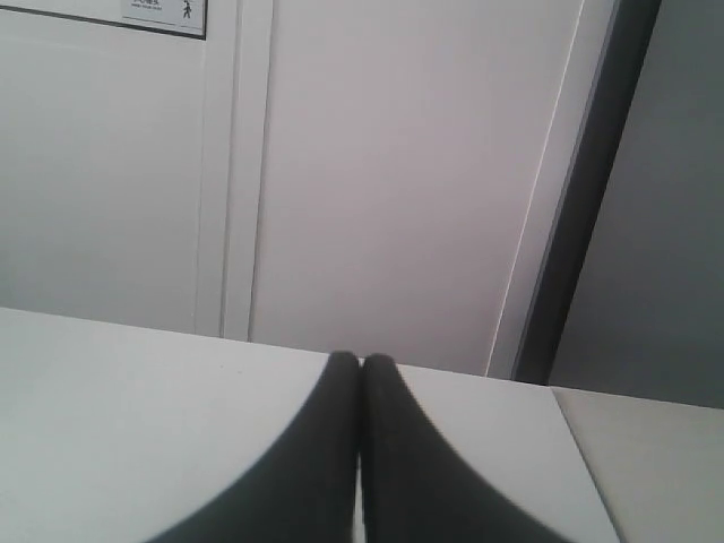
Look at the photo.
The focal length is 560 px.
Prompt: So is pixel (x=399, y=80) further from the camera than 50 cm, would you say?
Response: yes

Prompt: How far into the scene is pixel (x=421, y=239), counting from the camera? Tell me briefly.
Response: In camera coordinates, pixel (x=421, y=239) has a depth of 115.5 cm.

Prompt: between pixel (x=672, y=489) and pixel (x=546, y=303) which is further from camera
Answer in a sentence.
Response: Checking pixel (x=672, y=489) against pixel (x=546, y=303), the farther from the camera turns out to be pixel (x=546, y=303).

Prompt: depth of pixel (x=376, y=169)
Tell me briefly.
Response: The depth of pixel (x=376, y=169) is 111.3 cm.

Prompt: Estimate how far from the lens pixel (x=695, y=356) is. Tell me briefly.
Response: The camera is separated from pixel (x=695, y=356) by 106.3 cm.

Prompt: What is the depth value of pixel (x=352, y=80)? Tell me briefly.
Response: The image puts pixel (x=352, y=80) at a depth of 106.1 cm.

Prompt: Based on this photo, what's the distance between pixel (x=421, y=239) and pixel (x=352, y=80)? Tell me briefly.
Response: distance from pixel (x=421, y=239) to pixel (x=352, y=80) is roughly 34.4 cm

